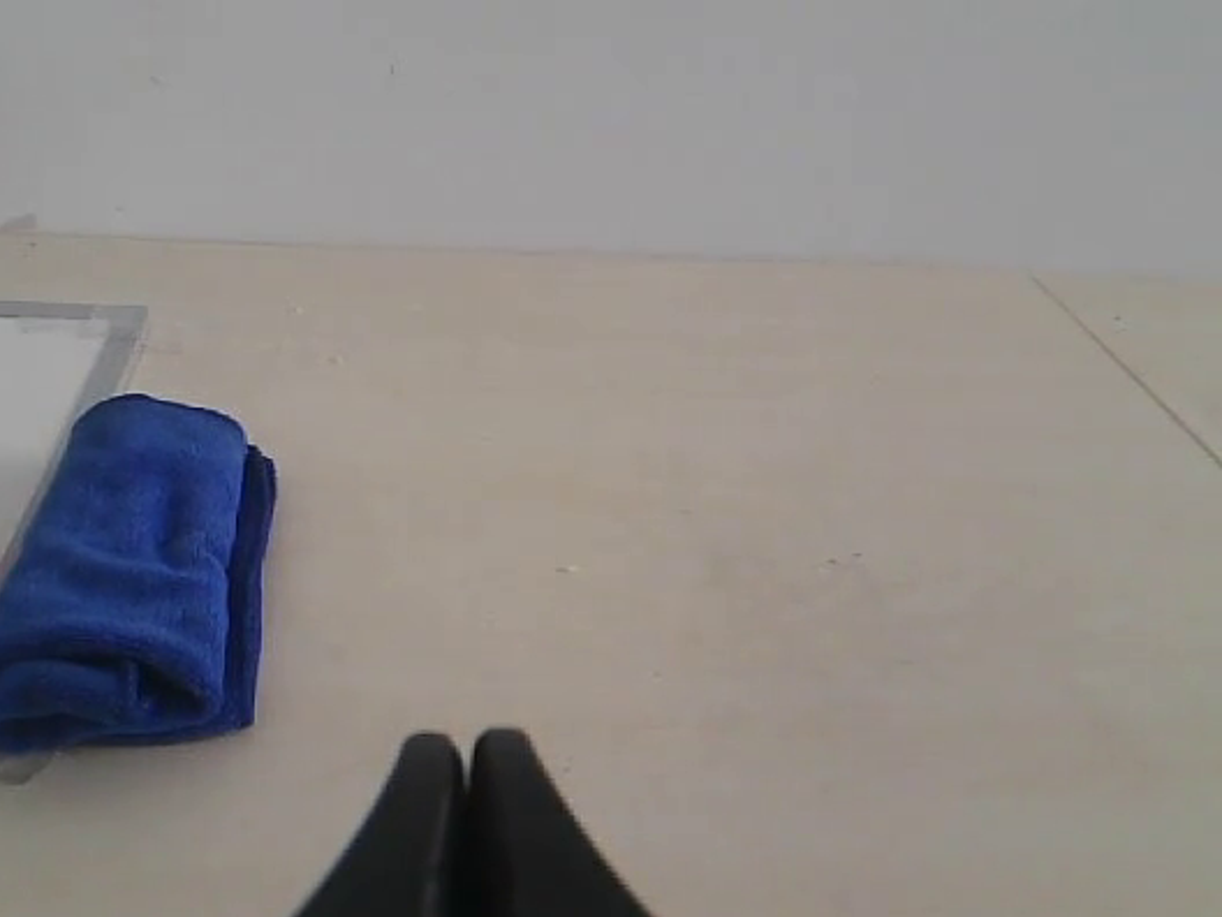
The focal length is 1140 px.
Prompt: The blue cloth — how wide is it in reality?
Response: approx. 0.078 m

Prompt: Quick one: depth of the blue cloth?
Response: approx. 0.326 m

